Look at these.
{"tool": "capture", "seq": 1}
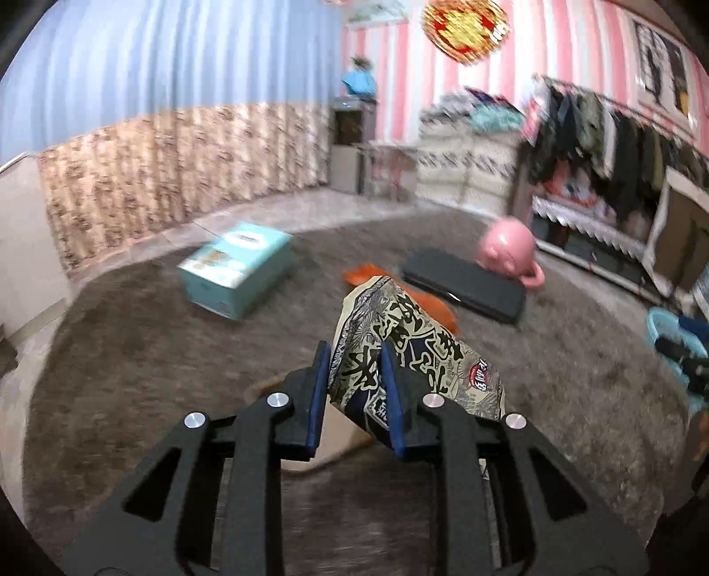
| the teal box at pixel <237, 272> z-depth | 23.9cm |
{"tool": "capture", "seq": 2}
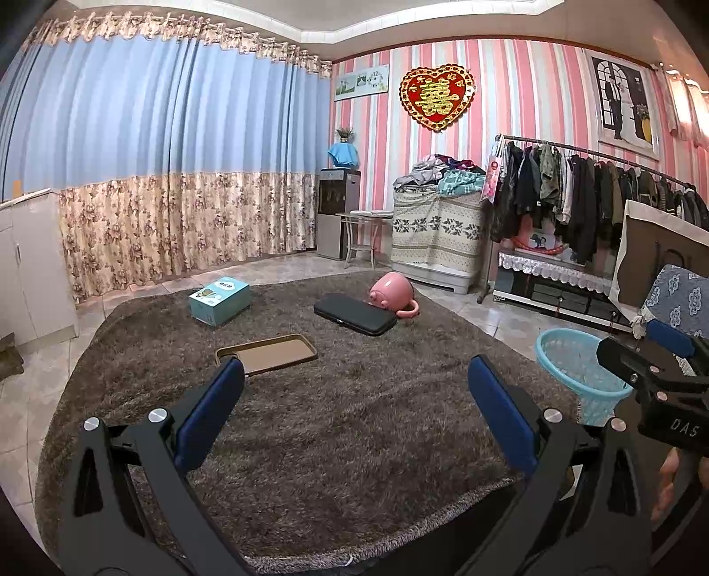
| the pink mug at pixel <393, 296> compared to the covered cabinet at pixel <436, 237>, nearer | the pink mug |
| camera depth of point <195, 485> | 16.6cm |
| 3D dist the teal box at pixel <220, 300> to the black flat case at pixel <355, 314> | 25.0cm |
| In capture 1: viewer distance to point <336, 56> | 224.6cm |
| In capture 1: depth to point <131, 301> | 24.3cm |
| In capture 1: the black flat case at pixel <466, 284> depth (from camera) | 30.0cm |
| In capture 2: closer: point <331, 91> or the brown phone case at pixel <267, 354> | the brown phone case at pixel <267, 354> |
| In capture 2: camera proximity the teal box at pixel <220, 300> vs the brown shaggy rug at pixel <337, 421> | the brown shaggy rug |
